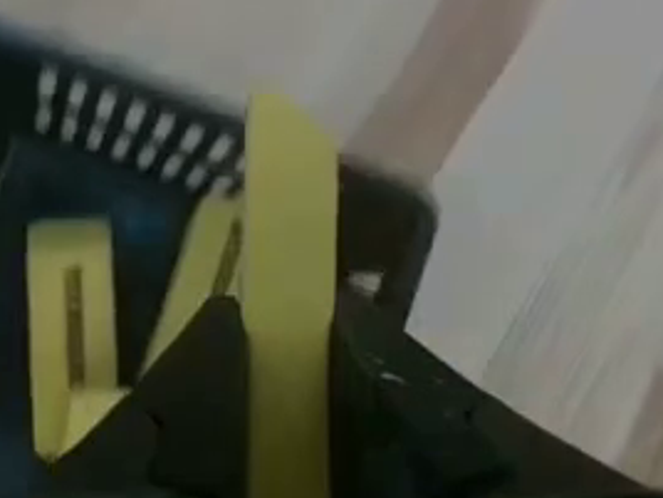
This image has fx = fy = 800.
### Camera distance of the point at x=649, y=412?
It's 26.2 cm away.

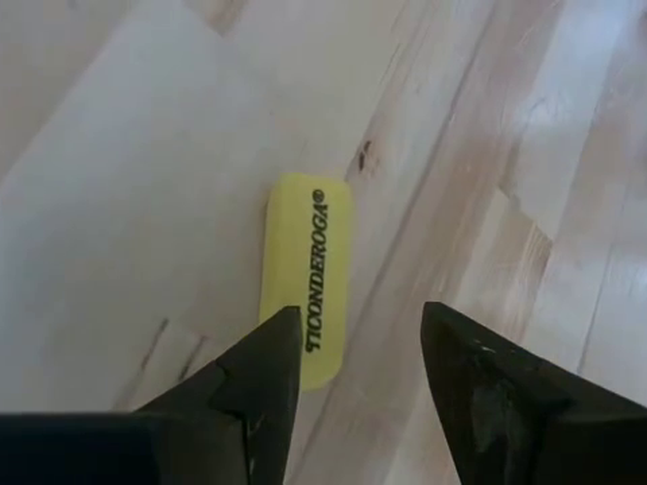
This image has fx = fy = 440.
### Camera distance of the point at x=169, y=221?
It's 10.7 cm away.

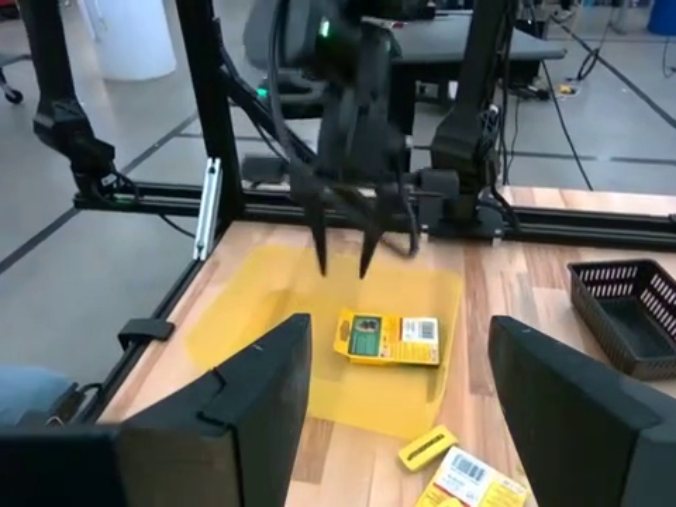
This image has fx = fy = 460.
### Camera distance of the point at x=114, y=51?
It's 396.7 cm away.

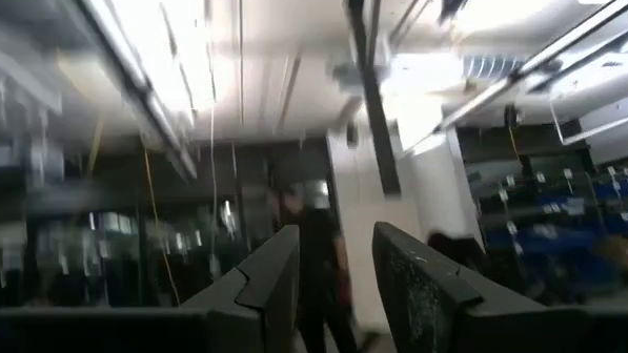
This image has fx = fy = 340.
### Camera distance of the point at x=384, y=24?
It's 288.1 cm away.

